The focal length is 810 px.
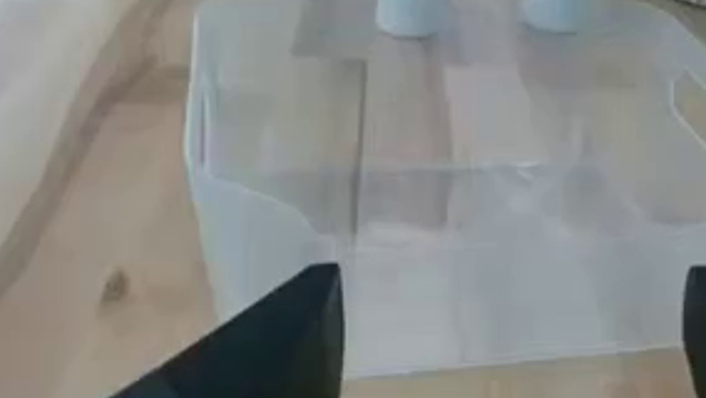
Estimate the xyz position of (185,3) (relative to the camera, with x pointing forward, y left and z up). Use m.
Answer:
(0.502, 0.101, 0.120)

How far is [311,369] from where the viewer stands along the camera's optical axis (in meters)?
0.088

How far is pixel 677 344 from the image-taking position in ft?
0.920

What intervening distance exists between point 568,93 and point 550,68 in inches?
0.56

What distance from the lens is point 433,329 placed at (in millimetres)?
261

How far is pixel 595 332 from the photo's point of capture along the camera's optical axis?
271mm

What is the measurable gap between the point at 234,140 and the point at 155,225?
0.046 meters

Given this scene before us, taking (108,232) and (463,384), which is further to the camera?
(108,232)

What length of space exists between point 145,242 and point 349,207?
0.083 meters

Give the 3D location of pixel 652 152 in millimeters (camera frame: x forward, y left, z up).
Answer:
(348, -134, 21)

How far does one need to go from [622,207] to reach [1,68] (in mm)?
316

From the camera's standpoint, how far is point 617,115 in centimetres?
36.0

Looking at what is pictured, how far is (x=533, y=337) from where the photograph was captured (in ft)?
0.883

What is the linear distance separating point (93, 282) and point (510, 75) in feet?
0.601

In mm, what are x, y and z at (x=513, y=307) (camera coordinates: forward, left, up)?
(260, -52, -35)

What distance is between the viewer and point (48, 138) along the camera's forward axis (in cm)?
37.7

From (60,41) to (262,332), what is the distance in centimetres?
41.4

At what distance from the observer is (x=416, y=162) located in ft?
1.084

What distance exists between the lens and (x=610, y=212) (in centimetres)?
34.5
